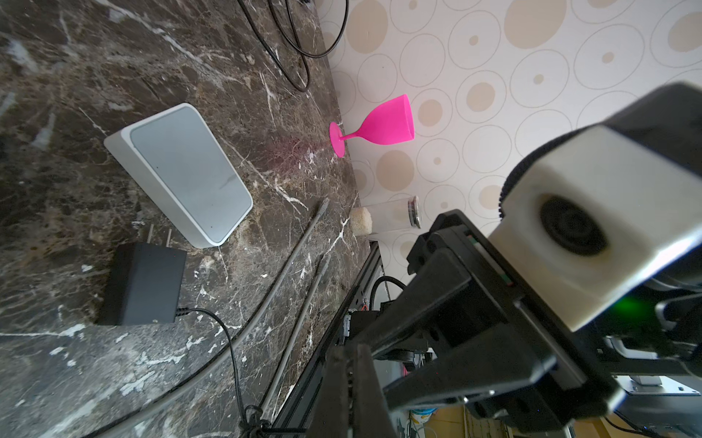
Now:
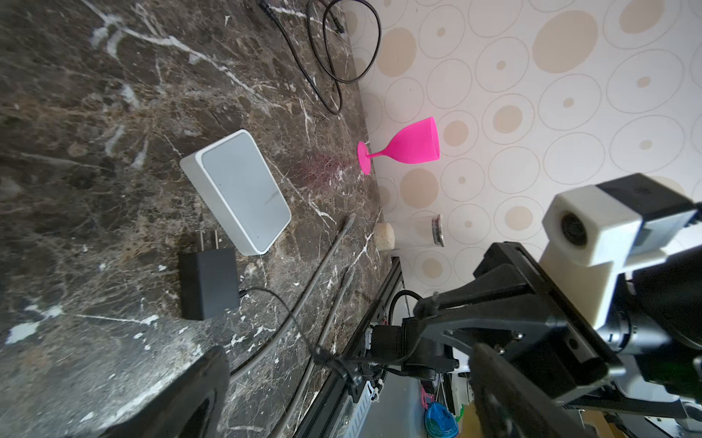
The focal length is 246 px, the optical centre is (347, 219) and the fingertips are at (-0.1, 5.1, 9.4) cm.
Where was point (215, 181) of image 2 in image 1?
[151, 164]
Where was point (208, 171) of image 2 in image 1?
[141, 150]
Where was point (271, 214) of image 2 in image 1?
[228, 201]
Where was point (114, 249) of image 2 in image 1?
[11, 249]
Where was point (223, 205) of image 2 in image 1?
[164, 191]
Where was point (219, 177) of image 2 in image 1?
[156, 158]
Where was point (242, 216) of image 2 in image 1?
[190, 204]
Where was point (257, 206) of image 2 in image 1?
[209, 192]
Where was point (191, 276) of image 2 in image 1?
[122, 279]
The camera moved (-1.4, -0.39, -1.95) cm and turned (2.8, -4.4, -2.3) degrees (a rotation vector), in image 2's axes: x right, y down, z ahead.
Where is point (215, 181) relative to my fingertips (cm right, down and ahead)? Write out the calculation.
Same point in image 1: (151, 164)
Lens distortion: small
With the camera's turn undone = (151, 164) rotated by (-2.8, 4.4, 2.3) degrees = (184, 172)
Shift in x = 184 - 215 = -31 px
Pixels from centre = 184 - 347 = -163 px
Depth = (focal length * move right - pixels from centre * move ahead) / shift = (246 * (-1.4) - (-163) * (-1.95)) / (-31) = (-344.4 - 317.85) / (-31) = -662.25 / (-31) = 21.4 cm
Right of the camera: about -11.4 cm
Down from the camera: about -3.0 cm
From the fingertips = (right, down, depth) - fingertips = (-11.4, -3.0, 21.4) - (-0.1, 5.1, 9.4) = (-11.3, -8.1, 12.0) cm
Would closing now pinch that exact spot? no
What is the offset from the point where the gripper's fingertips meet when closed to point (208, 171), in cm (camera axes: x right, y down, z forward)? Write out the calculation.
Same point in image 1: (141, 150)
Lens distortion: small
With the camera's turn undone = (141, 150) rotated by (-2.8, 4.4, 2.3) degrees = (176, 159)
Shift in x = 176 - 208 = -32 px
Pixels from centre = 176 - 347 = -171 px
Depth = (focal length * move right - pixels from centre * move ahead) / shift = (246 * (-1.4) - (-171) * (-1.95)) / (-32) = (-344.4 - 333.45) / (-32) = -677.85 / (-32) = 21.2 cm
Right of the camera: about -11.9 cm
Down from the camera: about -3.9 cm
From the fingertips = (right, down, depth) - fingertips = (-11.9, -3.9, 21.2) - (-0.1, 5.1, 9.4) = (-11.8, -9.0, 11.8) cm
Would closing now pinch that exact spot? no
